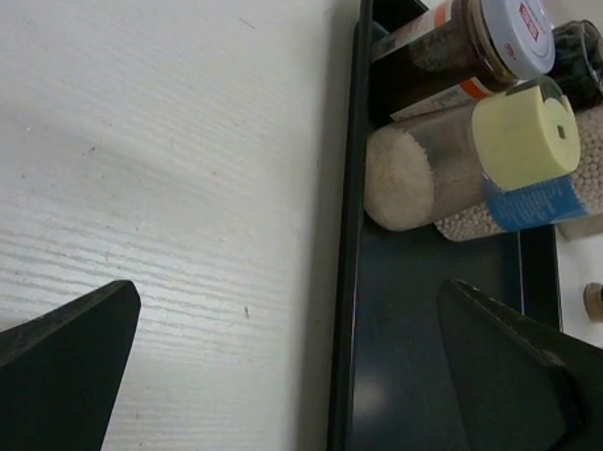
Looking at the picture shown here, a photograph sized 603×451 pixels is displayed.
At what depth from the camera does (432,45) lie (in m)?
0.290

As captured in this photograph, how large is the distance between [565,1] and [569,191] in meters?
0.456

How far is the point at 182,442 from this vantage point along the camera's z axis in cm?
19.7

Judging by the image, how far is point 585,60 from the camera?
0.292m

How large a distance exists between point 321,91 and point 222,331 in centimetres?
15.2

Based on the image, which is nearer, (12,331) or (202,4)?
(12,331)

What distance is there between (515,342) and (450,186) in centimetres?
17.9

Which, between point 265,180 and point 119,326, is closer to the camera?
point 119,326

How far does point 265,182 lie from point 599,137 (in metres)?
0.175

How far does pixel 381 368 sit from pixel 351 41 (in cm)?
20.1

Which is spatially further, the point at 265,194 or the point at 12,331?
the point at 265,194

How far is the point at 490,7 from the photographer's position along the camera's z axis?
264 mm

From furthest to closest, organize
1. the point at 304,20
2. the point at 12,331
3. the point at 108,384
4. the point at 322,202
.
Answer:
the point at 304,20 > the point at 322,202 > the point at 108,384 > the point at 12,331

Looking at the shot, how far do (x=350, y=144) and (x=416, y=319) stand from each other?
114mm

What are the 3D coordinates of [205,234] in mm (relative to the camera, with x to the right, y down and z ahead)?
(-42, 4, 225)

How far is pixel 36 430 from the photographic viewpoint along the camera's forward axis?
0.096 metres

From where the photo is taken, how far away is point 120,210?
0.201 m

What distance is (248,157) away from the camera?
0.251 metres

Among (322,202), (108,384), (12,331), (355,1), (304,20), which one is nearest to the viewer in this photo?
(12,331)

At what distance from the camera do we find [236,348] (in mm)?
223

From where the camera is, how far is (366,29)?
0.988 feet

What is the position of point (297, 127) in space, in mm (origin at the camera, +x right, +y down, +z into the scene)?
(-2, -53, 278)

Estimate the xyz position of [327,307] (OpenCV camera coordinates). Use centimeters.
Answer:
(1.4, 4.3, 26.5)
